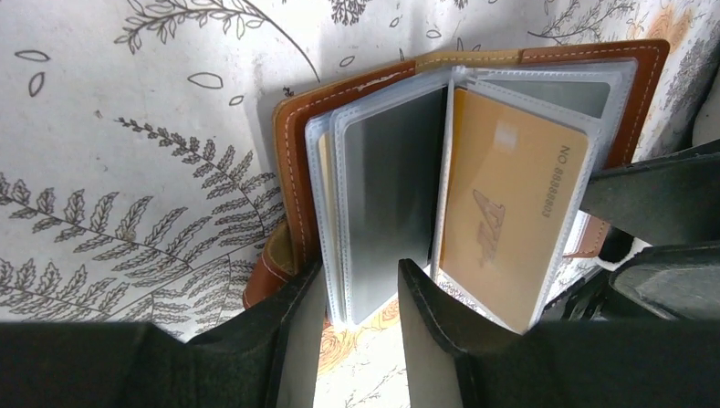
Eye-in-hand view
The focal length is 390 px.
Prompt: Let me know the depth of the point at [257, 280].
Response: 13.1 cm.

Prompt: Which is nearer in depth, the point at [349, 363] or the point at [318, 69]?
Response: The point at [318, 69].

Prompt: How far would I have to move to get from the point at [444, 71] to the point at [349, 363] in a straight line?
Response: 14.8 cm.

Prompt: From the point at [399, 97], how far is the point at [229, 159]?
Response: 5.5 cm.

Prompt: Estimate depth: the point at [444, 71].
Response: 13.5 cm.

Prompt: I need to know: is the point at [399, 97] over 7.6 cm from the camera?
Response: Yes.

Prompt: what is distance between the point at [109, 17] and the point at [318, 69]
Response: 5.4 cm.

